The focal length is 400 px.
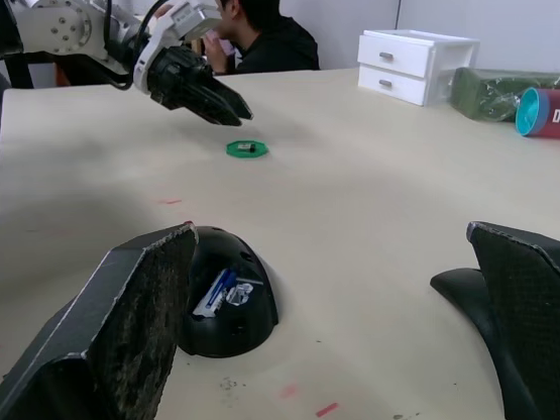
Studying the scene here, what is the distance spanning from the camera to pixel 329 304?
235 mm

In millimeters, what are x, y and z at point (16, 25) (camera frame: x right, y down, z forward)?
(-229, -160, 352)

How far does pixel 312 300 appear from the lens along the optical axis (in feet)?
0.780

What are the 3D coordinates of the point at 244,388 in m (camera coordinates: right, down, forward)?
(-0.016, 0.082, 0.184)

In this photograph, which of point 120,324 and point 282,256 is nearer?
point 120,324

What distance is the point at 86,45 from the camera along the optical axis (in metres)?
0.405

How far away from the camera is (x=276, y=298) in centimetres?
24.0

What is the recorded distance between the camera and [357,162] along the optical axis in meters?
0.444

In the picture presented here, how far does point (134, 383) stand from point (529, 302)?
0.243ft

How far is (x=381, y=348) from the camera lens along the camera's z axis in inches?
8.05

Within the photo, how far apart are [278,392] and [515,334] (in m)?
0.126

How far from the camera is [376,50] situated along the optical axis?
708 millimetres

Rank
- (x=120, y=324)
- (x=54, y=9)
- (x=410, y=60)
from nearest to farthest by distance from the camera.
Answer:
(x=120, y=324), (x=54, y=9), (x=410, y=60)

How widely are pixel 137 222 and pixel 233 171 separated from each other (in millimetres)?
123

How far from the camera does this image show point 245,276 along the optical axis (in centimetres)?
21.7

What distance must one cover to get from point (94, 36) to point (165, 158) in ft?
0.454

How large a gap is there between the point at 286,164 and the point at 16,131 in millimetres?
341

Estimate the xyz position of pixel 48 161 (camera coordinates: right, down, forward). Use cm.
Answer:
(-23.9, -5.1, 41.9)

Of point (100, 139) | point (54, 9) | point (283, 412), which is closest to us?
point (283, 412)

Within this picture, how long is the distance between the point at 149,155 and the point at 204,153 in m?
0.058

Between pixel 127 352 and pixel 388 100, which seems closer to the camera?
pixel 127 352

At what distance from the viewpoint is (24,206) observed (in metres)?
0.334
